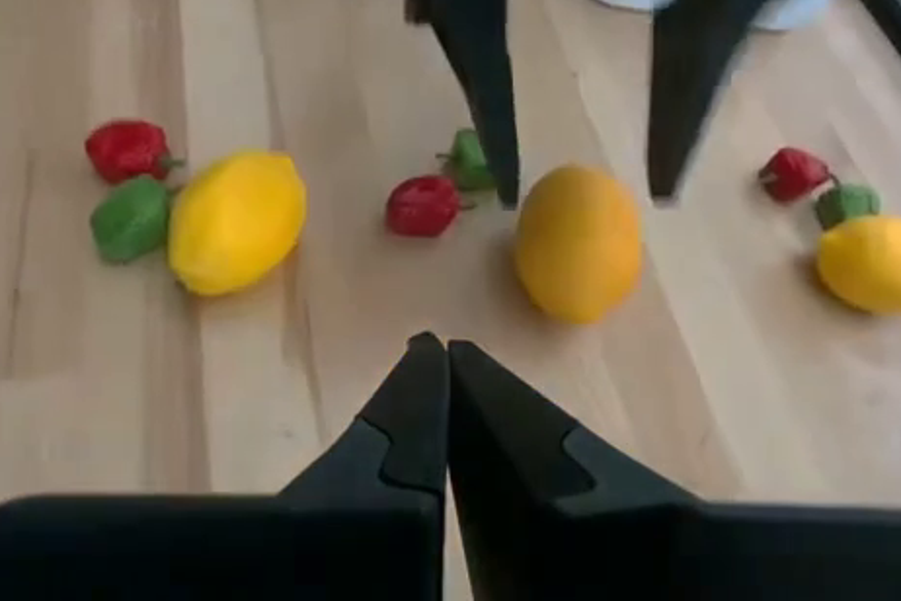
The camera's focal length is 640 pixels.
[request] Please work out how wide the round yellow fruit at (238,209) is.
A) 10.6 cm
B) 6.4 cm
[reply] B
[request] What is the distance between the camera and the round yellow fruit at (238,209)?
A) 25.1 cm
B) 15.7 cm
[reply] A
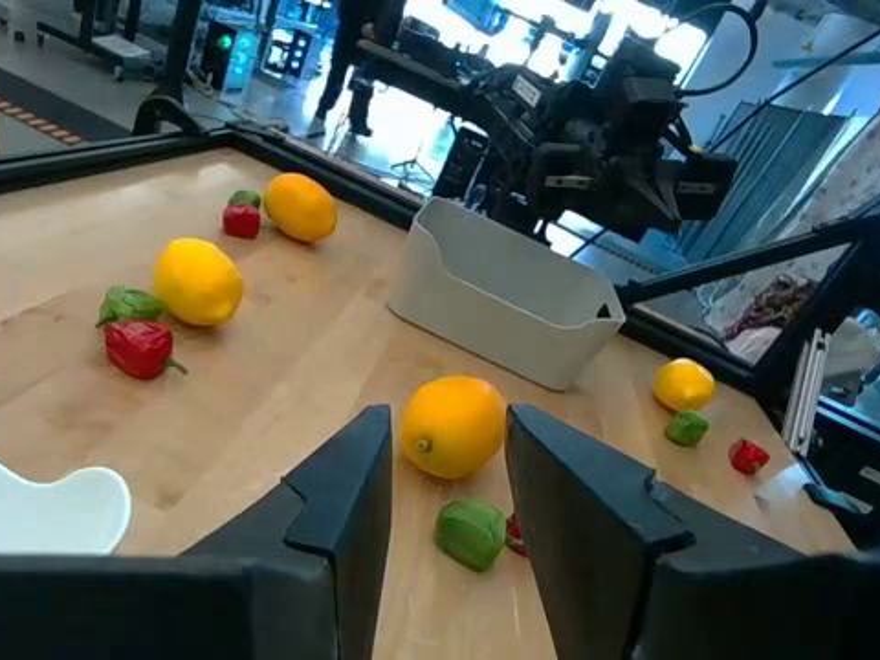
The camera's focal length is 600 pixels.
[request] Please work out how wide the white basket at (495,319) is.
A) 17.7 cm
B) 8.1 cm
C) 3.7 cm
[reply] A
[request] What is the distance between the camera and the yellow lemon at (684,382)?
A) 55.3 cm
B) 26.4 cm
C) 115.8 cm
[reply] A
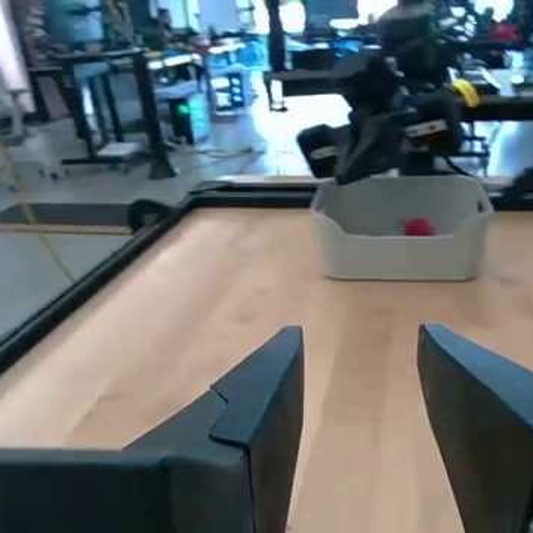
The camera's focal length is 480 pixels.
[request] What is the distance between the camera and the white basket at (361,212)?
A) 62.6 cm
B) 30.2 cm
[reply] A
